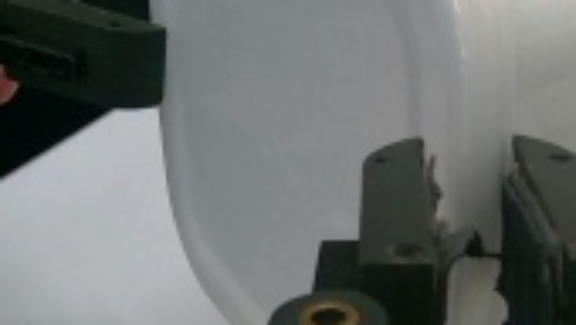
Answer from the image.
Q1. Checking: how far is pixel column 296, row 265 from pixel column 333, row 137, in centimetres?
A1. I'd say 4.4cm.

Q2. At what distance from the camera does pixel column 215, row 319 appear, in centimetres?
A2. Looks like 38.0cm.

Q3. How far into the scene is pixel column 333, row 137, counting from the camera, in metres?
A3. Maybe 0.149m.

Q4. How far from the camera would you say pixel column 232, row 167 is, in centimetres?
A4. It's about 19.2cm away.

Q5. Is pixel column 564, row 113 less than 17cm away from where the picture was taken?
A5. yes

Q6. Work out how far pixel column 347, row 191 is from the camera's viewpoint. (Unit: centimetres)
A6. Roughly 15.1cm.

